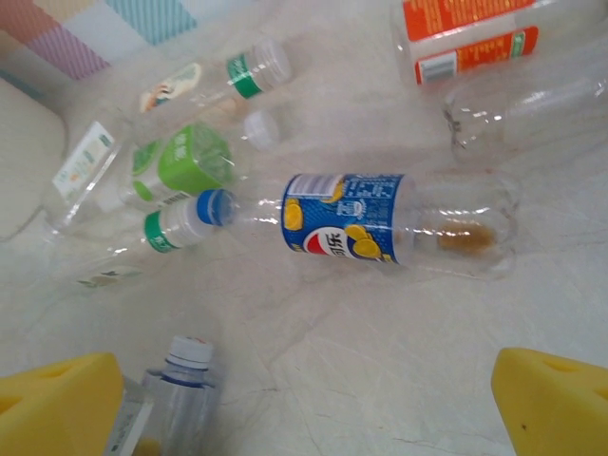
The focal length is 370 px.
- Which direction, right or left, gets the white-capped bottle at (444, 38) over to the white cap at (188, 351)?
= left
- As seen in the frame, should the white-capped bottle be carried up or down to reach the white cap at (188, 351)?
= down
